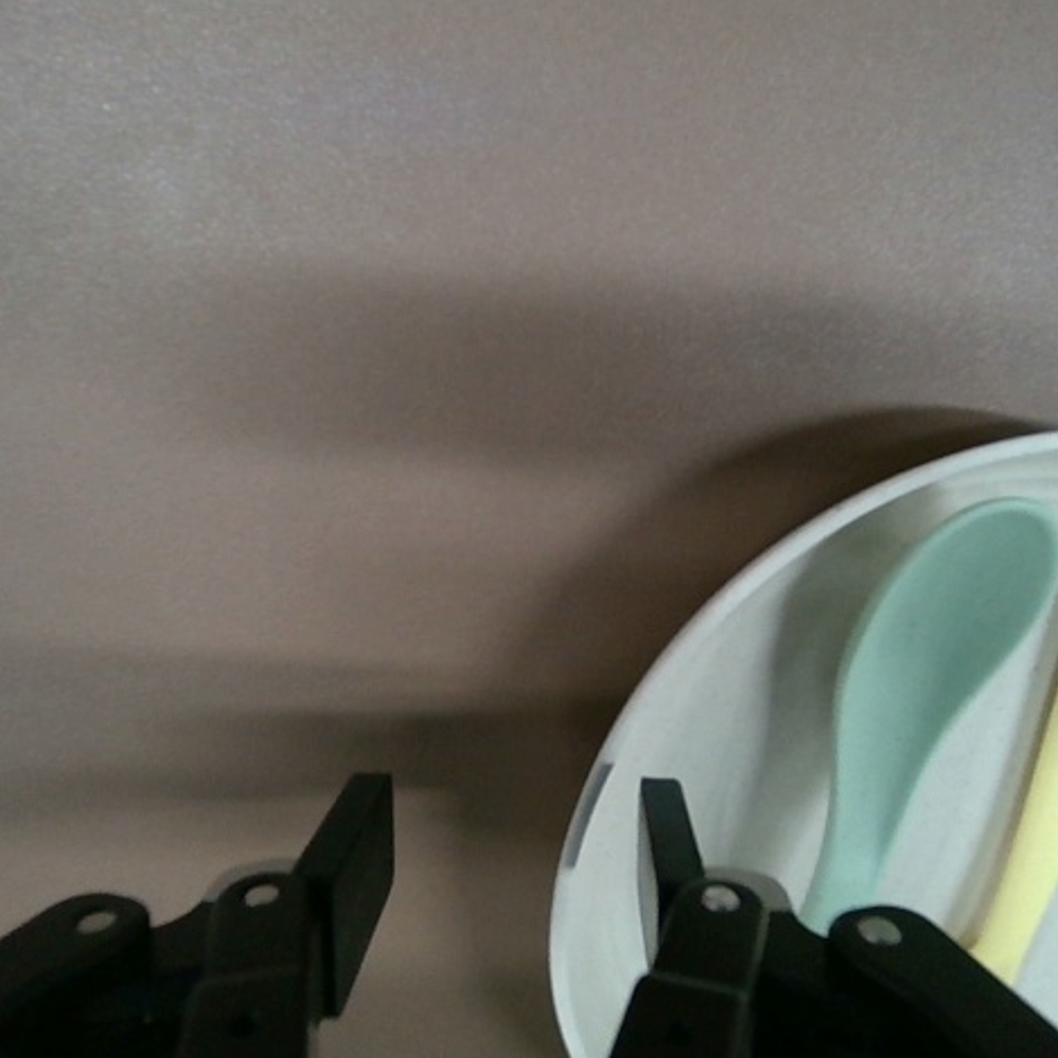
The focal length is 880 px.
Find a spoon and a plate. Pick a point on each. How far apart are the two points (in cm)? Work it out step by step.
Spoon: at (937, 650), depth ≈ 17.2 cm
Plate: at (745, 650), depth ≈ 17.8 cm
Gap across the image ≈ 3.7 cm
Depth gap = 17.8 − 17.2 = 0.6 cm
Straight-line distance = √(gap across the image² + depth gap²) = √(3.7² + 0.6²) = 3.7 cm
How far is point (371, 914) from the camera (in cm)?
14.7
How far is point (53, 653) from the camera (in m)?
0.161
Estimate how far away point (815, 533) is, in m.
0.165
